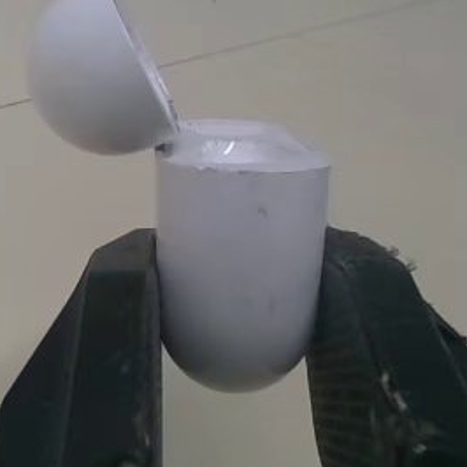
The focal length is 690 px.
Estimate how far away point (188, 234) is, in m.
0.076
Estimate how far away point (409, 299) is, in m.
0.073
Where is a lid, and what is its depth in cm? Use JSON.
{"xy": [97, 88], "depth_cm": 7.6}
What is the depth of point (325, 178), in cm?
7.9
